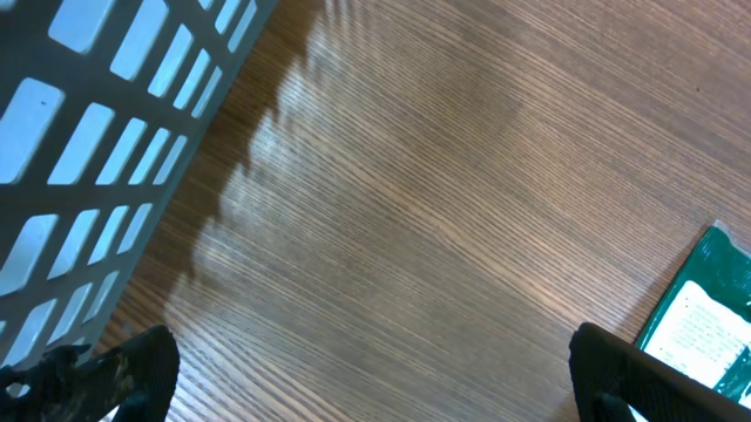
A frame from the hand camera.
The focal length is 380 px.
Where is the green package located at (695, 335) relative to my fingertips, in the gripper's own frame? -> 20.0cm to the right, then 10.1cm down, then 10.8cm forward
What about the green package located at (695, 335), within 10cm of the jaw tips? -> no
